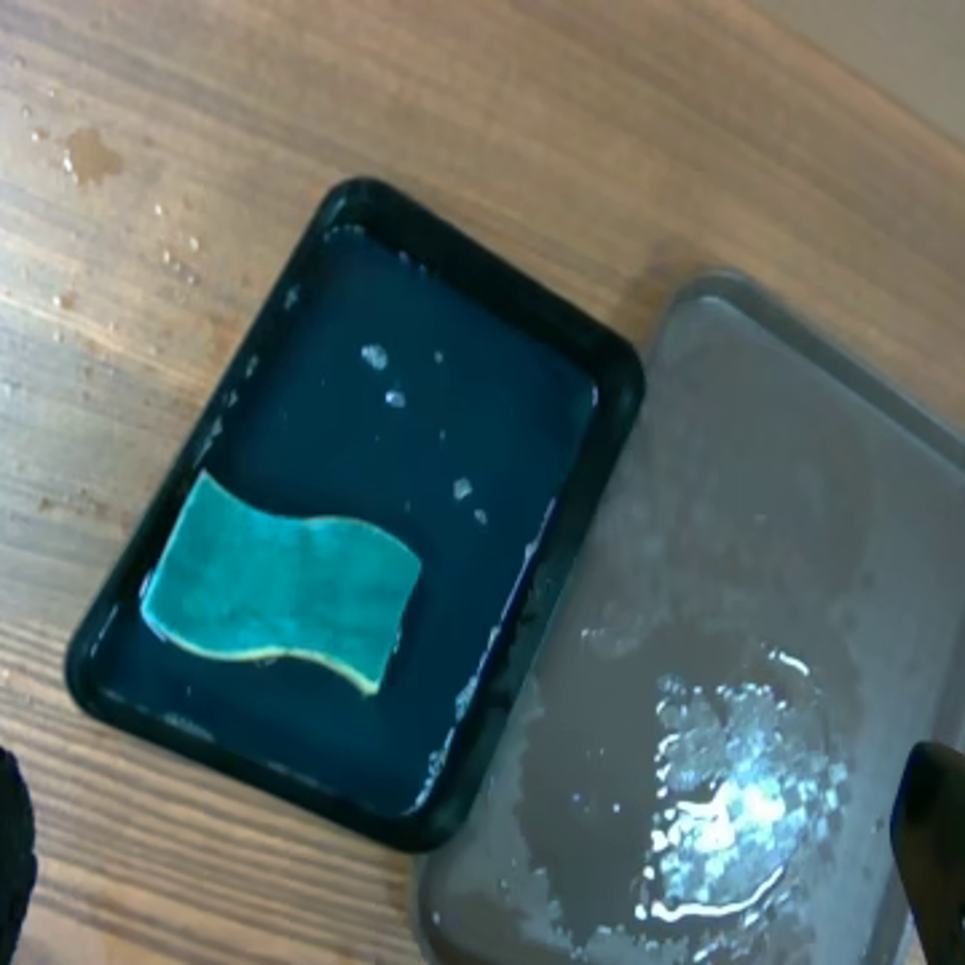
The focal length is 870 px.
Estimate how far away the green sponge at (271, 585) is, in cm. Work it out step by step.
Actual span ≈ 10.8 cm
Edges: (163, 552), (399, 625)
Span in pixels = sqrt((399 - 163)^2 + (625 - 552)^2) = 247 px
Depth = focal length * actual span / span in pixels = 870 * 10.8 / 247 = 38.0 cm
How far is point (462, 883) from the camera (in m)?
0.421
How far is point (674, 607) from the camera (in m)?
0.479
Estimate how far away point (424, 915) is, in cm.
41.3
